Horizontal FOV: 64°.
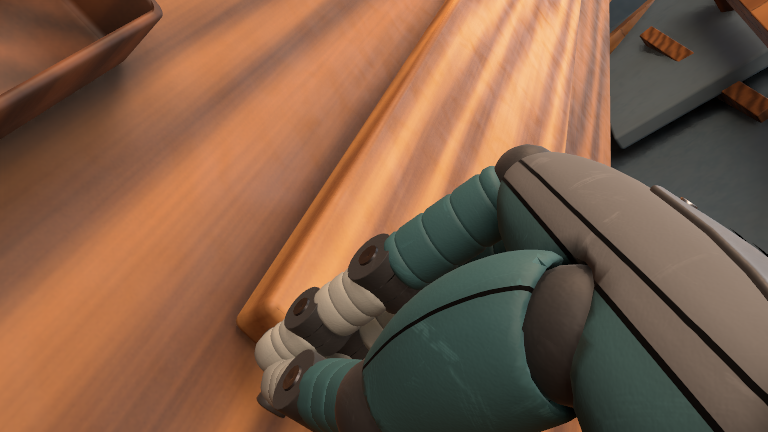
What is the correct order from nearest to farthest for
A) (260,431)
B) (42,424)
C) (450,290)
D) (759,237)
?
(450,290) < (42,424) < (260,431) < (759,237)

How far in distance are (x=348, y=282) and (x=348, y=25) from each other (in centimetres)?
38.5

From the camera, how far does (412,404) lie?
0.09 meters

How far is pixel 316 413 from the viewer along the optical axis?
4.49 inches

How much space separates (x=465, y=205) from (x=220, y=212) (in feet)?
0.69

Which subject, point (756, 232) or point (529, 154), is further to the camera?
point (756, 232)

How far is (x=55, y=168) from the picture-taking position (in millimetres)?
253

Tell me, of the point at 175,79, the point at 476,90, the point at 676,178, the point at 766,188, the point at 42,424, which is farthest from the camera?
the point at 676,178

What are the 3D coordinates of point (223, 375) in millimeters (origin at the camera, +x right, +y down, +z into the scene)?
(-71, 71, 271)

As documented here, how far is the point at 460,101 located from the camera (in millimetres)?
506

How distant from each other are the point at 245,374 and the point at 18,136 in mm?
138

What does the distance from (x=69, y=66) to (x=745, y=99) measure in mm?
1718

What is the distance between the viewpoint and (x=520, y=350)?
77mm

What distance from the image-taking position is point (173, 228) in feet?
0.93

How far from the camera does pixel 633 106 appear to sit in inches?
72.29

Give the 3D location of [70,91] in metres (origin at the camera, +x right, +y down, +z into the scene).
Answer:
(-0.135, -0.054, 0.263)

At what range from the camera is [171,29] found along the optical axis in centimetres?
33.6

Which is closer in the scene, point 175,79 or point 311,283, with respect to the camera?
point 311,283

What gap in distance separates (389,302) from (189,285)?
6.61 inches

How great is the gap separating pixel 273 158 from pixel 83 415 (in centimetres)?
17.5

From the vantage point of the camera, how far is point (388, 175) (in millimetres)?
380

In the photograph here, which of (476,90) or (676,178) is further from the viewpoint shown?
(676,178)

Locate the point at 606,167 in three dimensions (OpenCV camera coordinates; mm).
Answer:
(37, -8, 102)
